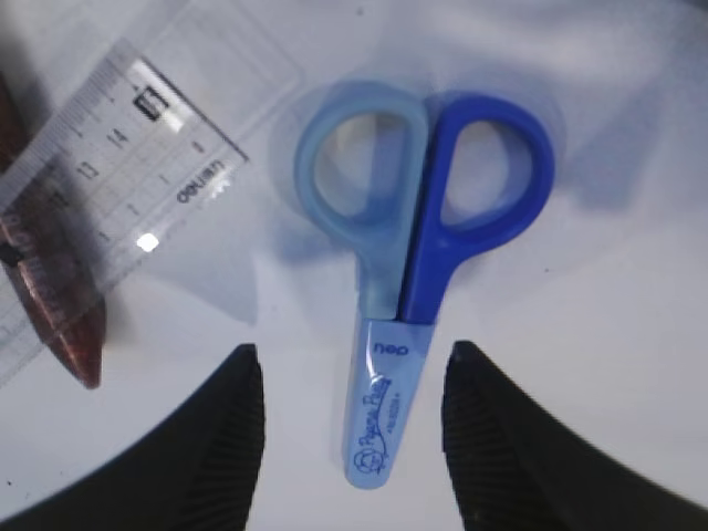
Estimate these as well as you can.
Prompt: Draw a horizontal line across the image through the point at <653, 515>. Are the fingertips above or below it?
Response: above

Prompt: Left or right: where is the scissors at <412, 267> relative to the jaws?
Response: right

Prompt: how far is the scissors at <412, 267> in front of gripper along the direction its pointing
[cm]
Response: 1.0

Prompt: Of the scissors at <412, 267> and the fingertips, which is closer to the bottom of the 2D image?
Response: the fingertips

